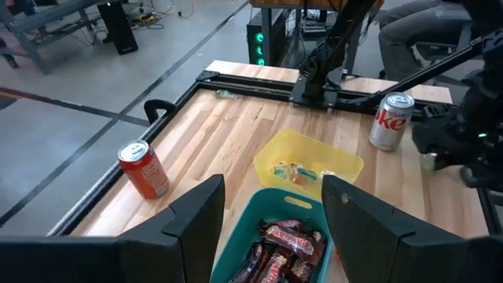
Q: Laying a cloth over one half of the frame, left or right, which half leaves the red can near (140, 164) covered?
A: left
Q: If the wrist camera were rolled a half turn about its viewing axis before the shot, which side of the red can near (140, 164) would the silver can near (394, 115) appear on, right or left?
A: left
